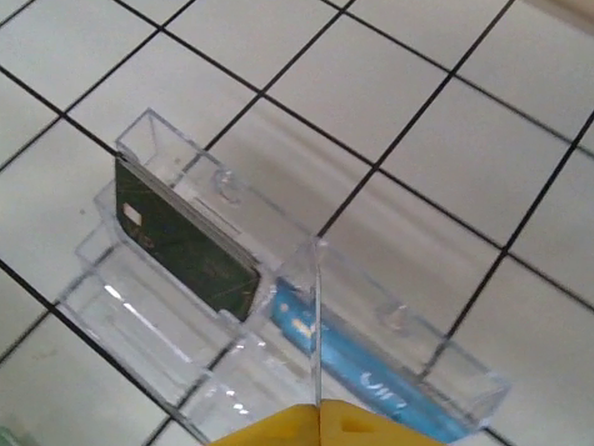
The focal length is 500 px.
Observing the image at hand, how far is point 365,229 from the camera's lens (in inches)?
12.43

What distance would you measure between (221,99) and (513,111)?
20.8 cm

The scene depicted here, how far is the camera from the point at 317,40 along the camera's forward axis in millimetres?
379

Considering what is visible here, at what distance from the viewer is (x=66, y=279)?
0.996 ft

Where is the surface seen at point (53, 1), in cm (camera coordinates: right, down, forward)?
(-19.1, -17.3, 39.5)

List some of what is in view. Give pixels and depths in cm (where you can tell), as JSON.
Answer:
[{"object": "dark card", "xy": [184, 244], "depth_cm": 22.5}, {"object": "bright blue card", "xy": [375, 382], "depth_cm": 20.0}, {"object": "clear tray", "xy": [156, 319]}]

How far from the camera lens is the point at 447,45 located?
37.6cm

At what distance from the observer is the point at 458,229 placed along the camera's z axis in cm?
31.5

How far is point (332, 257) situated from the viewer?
1.011 feet

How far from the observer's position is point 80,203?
1.066 ft

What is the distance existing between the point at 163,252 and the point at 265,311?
5.9 cm

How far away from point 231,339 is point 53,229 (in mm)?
137

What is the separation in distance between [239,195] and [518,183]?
186 mm

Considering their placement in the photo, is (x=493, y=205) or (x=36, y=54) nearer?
(x=493, y=205)

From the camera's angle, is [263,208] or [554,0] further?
[554,0]

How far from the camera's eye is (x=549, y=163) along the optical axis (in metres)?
0.34

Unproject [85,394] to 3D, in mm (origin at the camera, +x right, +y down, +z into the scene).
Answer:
(-120, 97, 276)

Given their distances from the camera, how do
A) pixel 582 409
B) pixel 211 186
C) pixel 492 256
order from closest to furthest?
pixel 582 409, pixel 492 256, pixel 211 186
